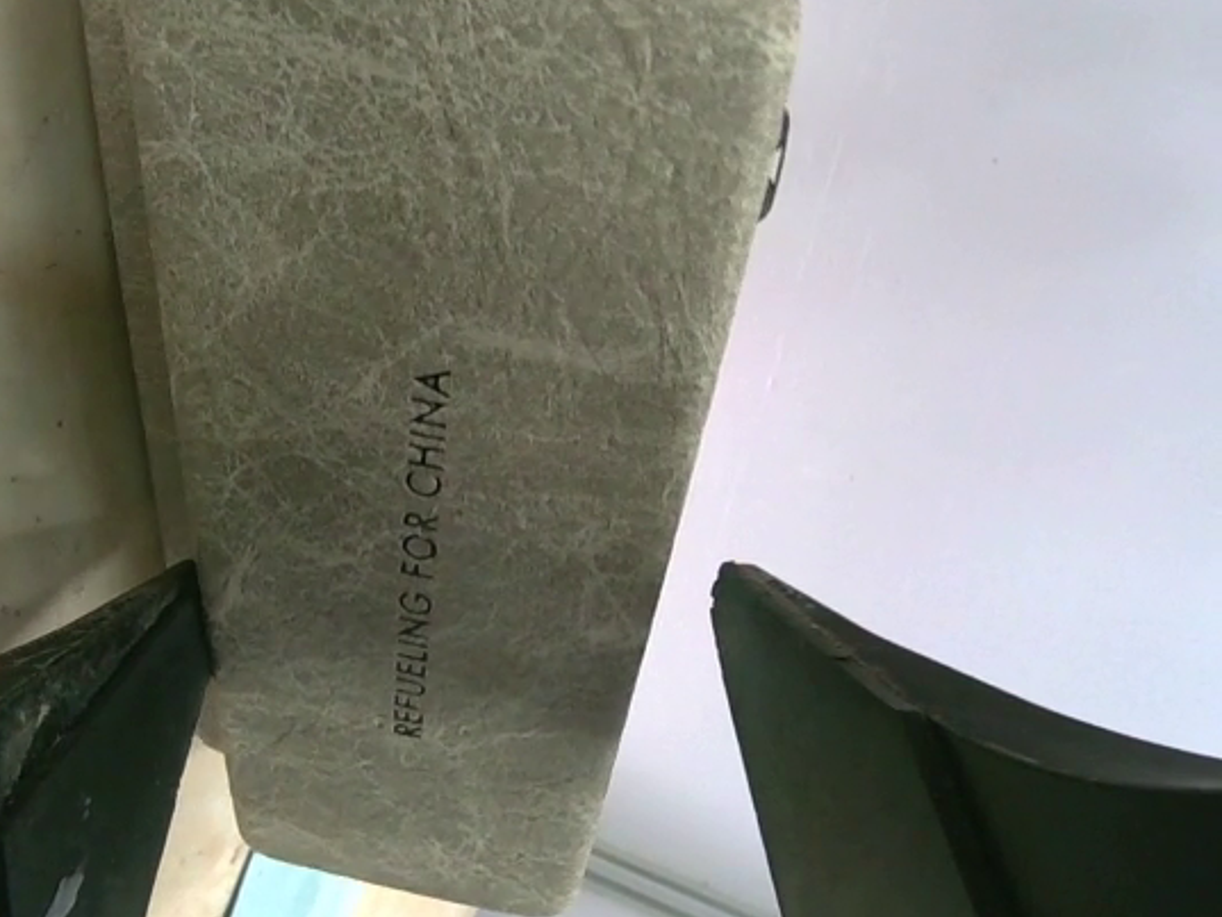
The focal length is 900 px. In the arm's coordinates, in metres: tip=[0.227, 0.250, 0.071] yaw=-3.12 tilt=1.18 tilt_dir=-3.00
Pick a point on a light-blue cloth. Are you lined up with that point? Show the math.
Light-blue cloth: at (290, 909)
Going straight down, the gripper lands at: (164, 473)
Offset right in the image ~ -0.011 m (measured parallel to the ground, though from here the point appears right of the landing spot)
Offset up in the image ~ -0.191 m
Image right, in the arm's axes = (cos(yaw), sin(yaw)) = (cos(-3.12), sin(-3.12)) = (-1.000, -0.022)
Image up, in the arm's axes = (-sin(yaw), cos(yaw)) = (0.022, -1.000)
Move = offset right * image right + offset up * image up = -0.011 * (-1.000, -0.022) + (-0.191) * (0.022, -1.000) = (0.007, 0.191) m
Target = tip + move = (0.227, 0.250) + (0.007, 0.191) = (0.234, 0.441) m
Distance to move = sqrt(0.007**2 + 0.191**2) = 0.191 m
Lined up (within 0.02 m)? 0.191 >= 0.02, so no
